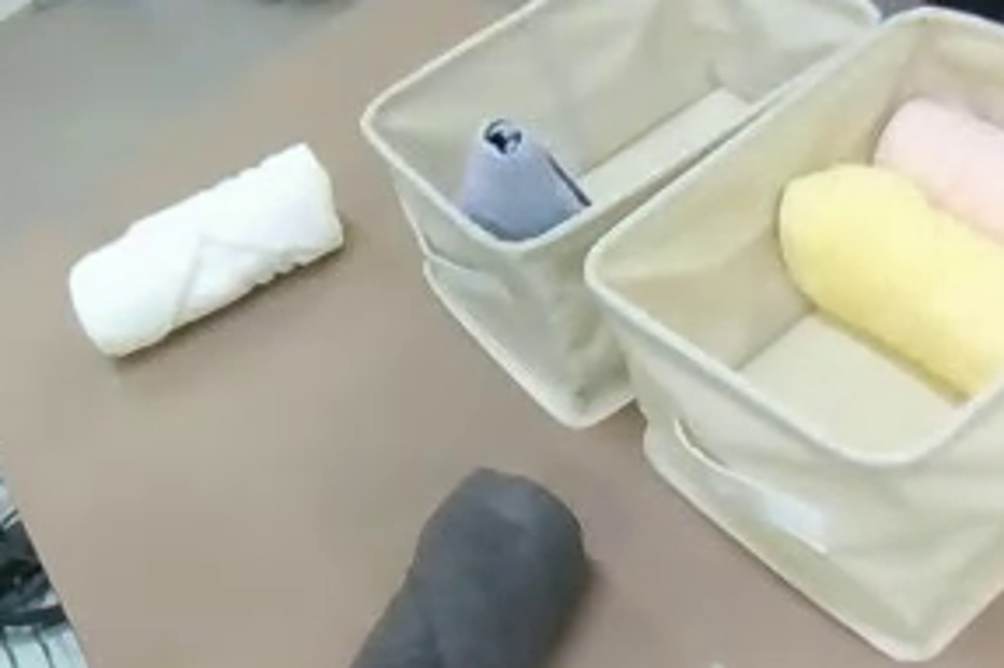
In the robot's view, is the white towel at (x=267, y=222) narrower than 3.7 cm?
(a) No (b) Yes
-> a
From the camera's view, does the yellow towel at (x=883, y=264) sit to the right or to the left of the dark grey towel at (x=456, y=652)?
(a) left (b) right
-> b
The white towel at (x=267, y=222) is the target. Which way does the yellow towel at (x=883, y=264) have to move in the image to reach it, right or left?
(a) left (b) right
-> a
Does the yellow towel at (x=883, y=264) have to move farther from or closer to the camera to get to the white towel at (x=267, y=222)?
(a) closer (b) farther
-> b
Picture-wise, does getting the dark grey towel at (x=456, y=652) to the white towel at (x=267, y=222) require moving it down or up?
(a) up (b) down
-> a
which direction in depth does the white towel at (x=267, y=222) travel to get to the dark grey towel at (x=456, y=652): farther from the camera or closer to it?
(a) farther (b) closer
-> b
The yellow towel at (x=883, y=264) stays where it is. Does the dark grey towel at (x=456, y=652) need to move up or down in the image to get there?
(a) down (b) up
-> b
